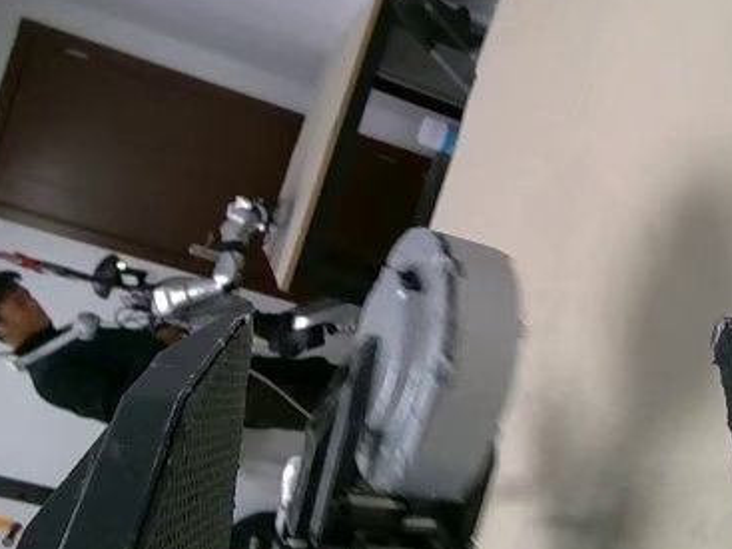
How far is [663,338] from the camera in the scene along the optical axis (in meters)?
0.294

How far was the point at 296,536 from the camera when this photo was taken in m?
0.258

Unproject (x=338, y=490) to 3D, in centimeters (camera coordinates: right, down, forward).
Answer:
(-0.8, 6.7, 25.2)

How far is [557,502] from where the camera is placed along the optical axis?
1.103 feet

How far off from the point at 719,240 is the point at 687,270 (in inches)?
0.76

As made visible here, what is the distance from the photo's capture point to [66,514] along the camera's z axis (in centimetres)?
7.1

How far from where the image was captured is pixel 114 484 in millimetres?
72

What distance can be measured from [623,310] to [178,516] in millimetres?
282

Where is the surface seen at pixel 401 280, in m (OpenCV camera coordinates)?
(0.012, 0.002, 0.259)

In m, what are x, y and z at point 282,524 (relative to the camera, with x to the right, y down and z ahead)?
(-0.028, 0.084, 0.272)

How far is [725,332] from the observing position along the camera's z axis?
10.0 cm

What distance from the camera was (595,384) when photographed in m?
0.333

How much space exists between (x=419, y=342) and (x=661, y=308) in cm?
11.3

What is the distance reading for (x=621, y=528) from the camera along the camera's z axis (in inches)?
11.24

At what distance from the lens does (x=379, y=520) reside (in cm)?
25.6

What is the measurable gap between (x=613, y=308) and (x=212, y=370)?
0.276m

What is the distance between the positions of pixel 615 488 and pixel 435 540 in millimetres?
79
